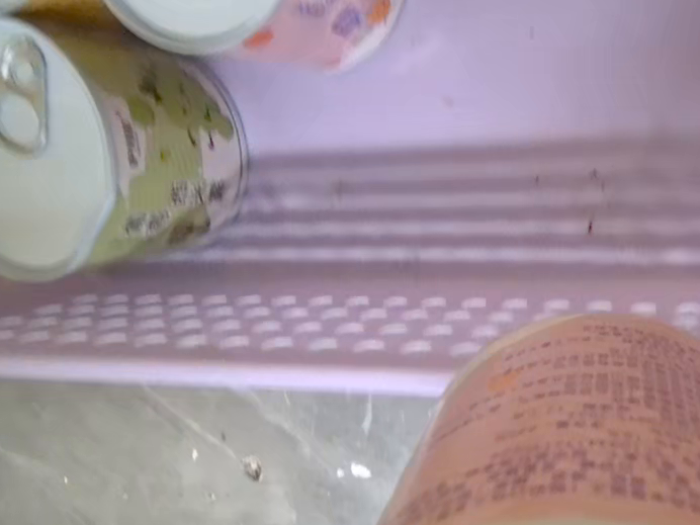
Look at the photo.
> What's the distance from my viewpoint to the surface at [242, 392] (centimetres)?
31.9 centimetres.
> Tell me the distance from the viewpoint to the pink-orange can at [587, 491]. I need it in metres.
Maybe 0.075 metres.
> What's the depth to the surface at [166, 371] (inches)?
Its depth is about 8.6 inches.
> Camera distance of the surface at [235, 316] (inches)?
Roughly 10.0 inches.
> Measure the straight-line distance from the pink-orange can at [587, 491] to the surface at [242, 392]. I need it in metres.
Close to 0.256 metres.
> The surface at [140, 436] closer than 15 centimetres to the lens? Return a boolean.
False
